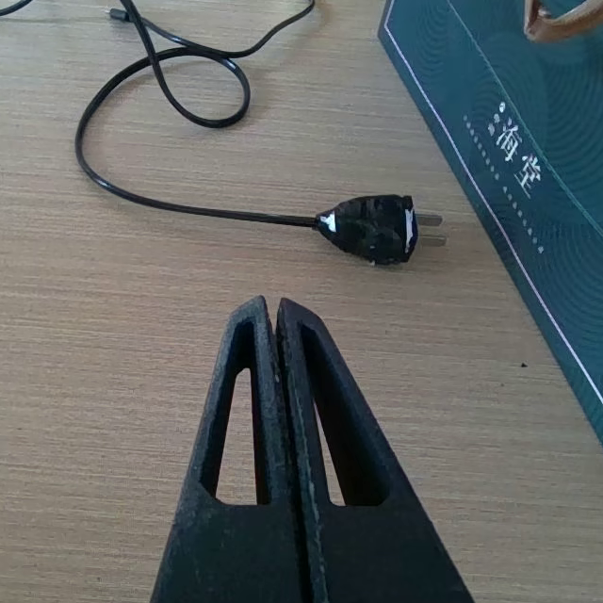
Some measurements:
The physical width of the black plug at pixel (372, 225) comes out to 3.0 centimeters.
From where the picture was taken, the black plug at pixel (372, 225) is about 26.4 centimeters away.
